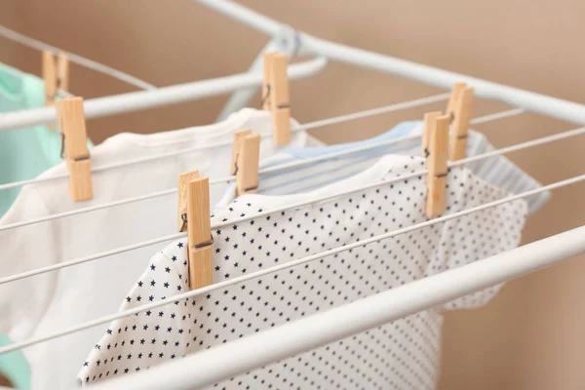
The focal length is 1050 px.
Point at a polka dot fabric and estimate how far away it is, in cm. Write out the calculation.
Pixel: (316, 281)
Endpoints: (90, 355), (523, 222)
Span in the image = √((523 − 90)² + (355 − 222)²) = 453 px
Physical span ≈ 32.0 cm
Depth = focal length × physical span / span in the image = 1050 × 32.0 / 453 = 74.2 cm
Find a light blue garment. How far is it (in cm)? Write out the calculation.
Pixel: (370, 156)
Endpoints: (227, 191), (534, 179)
Span in the image = √((534 − 227)² + (191 − 179)²) = 307 px
Physical span ≈ 23.3 cm
Depth = focal length × physical span / span in the image = 1050 × 23.3 / 307 = 79.7 cm
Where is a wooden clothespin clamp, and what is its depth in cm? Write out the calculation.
Pixel: (196, 226)
Endpoints: (191, 172), (201, 287)
Span in the image = √((201 − 191)² + (287 − 172)²) = 115 px
Physical span ≈ 7.2 cm
Depth = focal length × physical span / span in the image = 1050 × 7.2 / 115 = 65.7 cm
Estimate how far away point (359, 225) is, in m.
0.742
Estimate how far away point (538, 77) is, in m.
0.941
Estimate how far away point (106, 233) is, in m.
0.777
